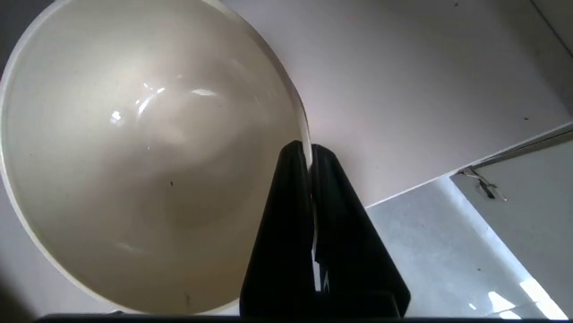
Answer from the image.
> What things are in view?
A bowl, black gripper jaws, a pale surface and a shiny floor.
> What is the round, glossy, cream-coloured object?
A bowl.
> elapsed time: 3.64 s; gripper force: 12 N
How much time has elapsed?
The elapsed time is 3.64 s.
> Give me the range from the camera to the spot at <141, 168>. Spell it out.
seven inches
> How far is it from the bowl seen at <153, 179> over to the spot at <44, 171>? Spell it out.
two inches
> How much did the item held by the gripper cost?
Can't tell from the photo.
> Is the spot at <109, 94> less than 11 inches from the camera?
yep
> Find the distance between the bowl seen at <153, 179> and the camera. Spell it out.
seven inches
